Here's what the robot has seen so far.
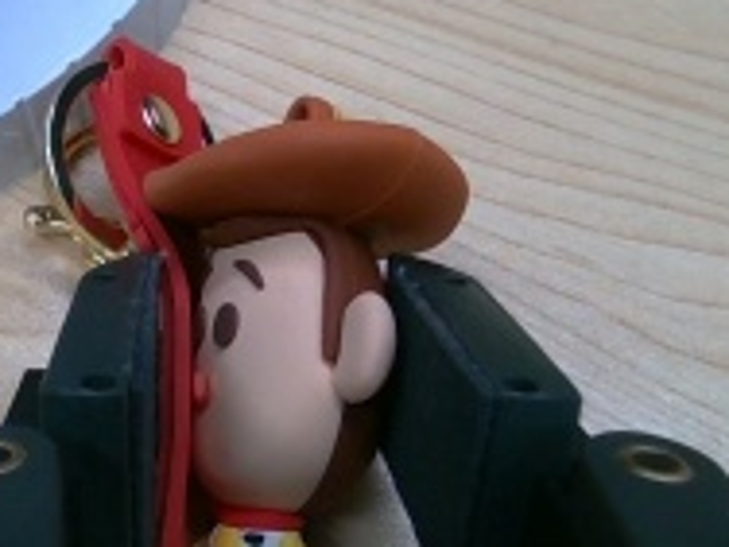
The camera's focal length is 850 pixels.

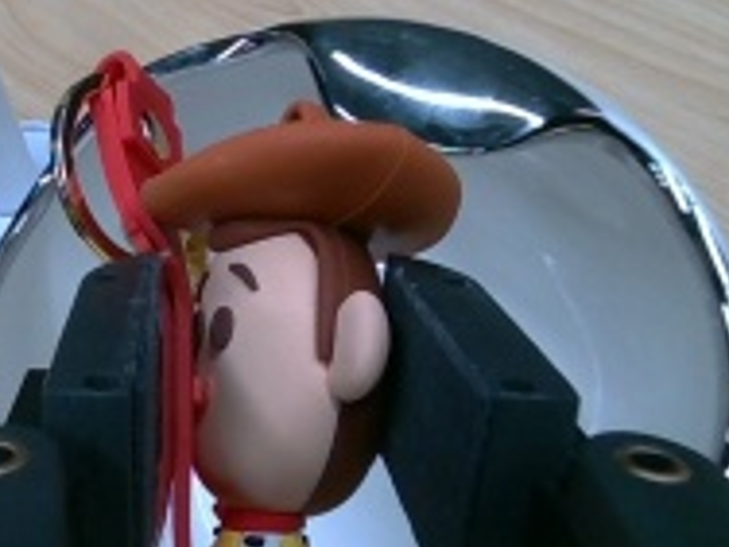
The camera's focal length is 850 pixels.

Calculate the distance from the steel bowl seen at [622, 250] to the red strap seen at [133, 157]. 3.3 in
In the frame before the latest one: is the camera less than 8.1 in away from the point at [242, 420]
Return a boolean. true
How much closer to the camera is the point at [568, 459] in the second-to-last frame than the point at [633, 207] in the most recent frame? 2.8 in
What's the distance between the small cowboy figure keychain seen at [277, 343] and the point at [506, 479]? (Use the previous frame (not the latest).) 1.1 in
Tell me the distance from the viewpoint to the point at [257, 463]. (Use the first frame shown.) 3.4 in
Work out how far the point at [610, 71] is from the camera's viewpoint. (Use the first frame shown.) 6.2 in
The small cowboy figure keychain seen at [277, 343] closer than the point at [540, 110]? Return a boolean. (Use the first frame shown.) true
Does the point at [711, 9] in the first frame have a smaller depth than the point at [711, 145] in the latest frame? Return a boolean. true
